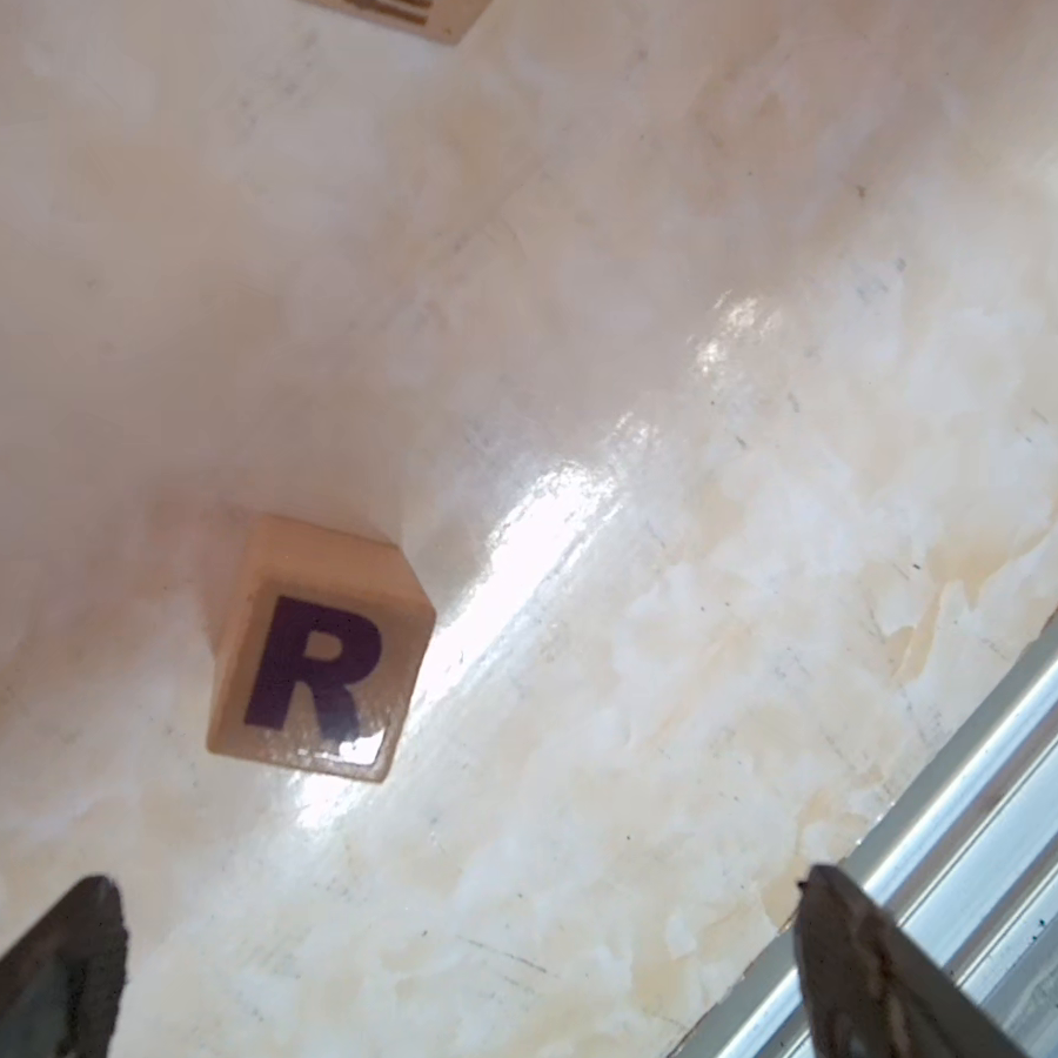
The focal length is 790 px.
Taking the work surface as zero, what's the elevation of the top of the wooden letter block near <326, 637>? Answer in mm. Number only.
29
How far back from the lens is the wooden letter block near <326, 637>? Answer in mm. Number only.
121
